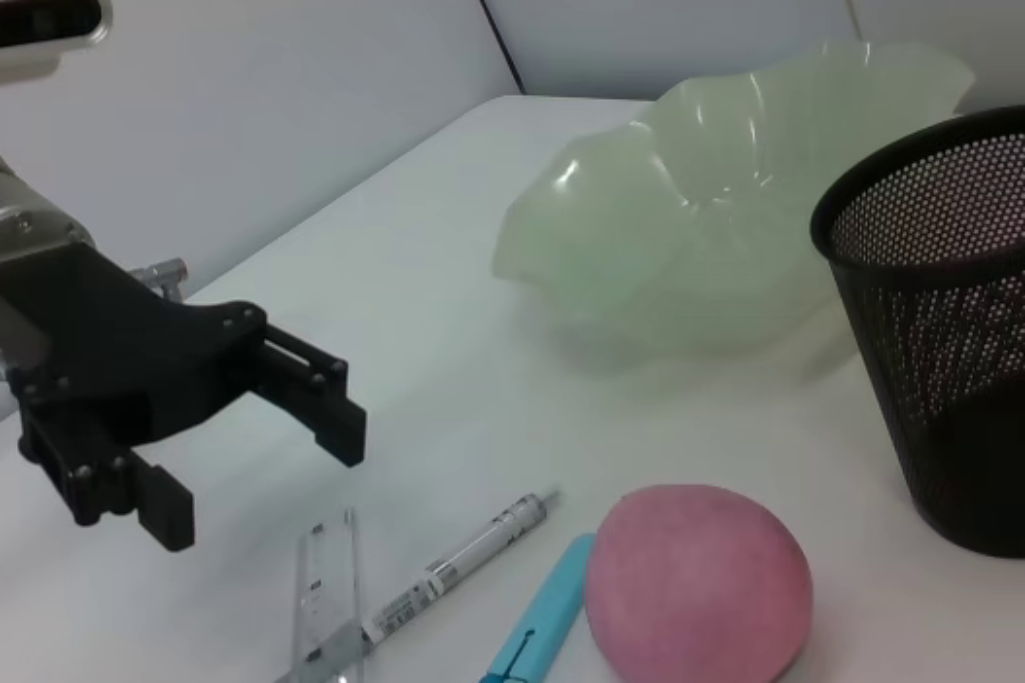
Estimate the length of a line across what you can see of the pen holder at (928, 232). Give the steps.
Real span ≈ 11.9 cm
Edges: (929, 129), (929, 522)
Span in pixels = 522 − 129 = 393 px
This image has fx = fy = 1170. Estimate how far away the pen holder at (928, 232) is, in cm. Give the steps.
Distance from the camera = focal length × real span / span in pixels = 1170 × 11.9 / 393 = 35.4 cm
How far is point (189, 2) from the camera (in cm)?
85.2
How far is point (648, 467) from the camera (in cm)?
45.9
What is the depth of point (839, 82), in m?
0.570
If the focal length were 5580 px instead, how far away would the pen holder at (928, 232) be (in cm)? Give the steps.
Distance from the camera = focal length × real span / span in pixels = 5580 × 11.9 / 393 = 169.0 cm
